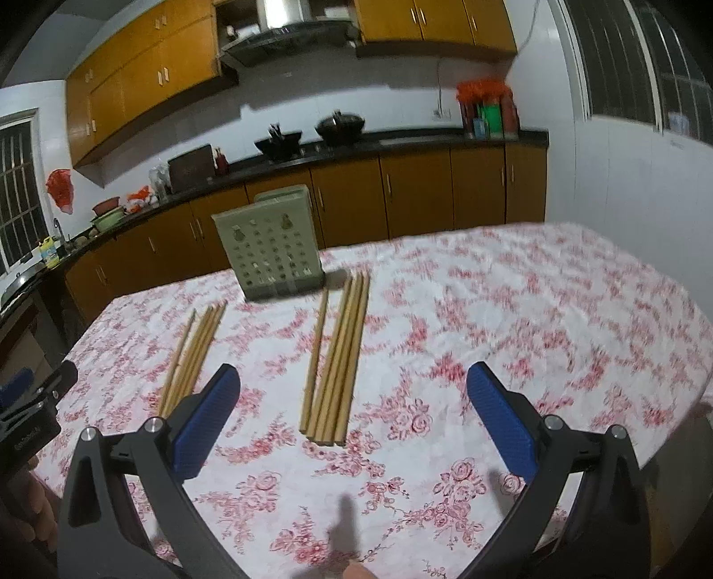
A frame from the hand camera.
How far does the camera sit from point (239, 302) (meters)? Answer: Maybe 0.409 m.
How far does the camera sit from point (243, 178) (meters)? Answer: Maybe 1.355 m.
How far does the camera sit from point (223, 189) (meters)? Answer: Maybe 1.368 m.
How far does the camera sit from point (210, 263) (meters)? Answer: Maybe 1.589 m.
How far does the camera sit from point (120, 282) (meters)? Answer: Maybe 1.429 m.
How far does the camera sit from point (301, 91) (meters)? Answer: Maybe 1.564 m.
